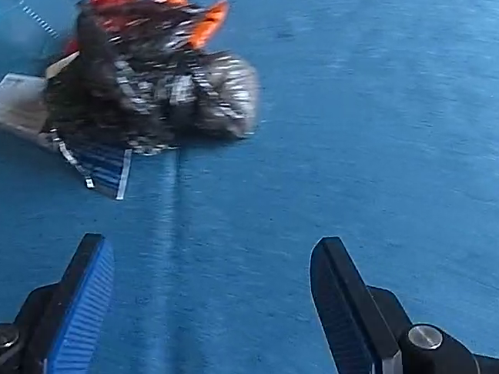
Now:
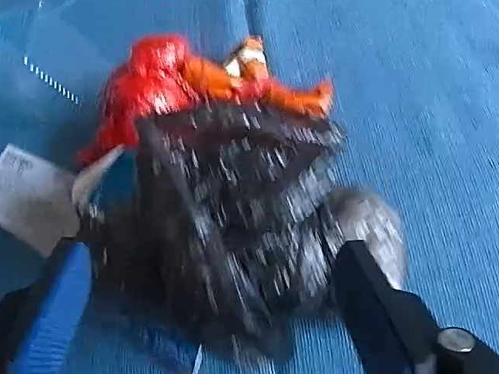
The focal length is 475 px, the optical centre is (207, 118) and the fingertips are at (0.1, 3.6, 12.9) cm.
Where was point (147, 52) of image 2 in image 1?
out of view
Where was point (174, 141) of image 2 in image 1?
[104, 22]
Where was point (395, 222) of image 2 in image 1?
[254, 74]
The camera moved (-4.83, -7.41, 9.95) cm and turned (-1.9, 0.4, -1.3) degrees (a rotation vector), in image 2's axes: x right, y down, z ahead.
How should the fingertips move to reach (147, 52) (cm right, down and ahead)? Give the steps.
In image 1: out of view, so can't triangulate
Depth by eye ≈ 23.7 cm
Right of the camera ≈ -3.1 cm
Down from the camera ≈ -3.4 cm
Offset = (right, down, depth) - fingertips = (-3.1, -3.4, 23.7) - (0.1, 3.6, 12.9) = (-3.2, -7.0, 10.8) cm
If I closed now, would that point be between the fingertips? no
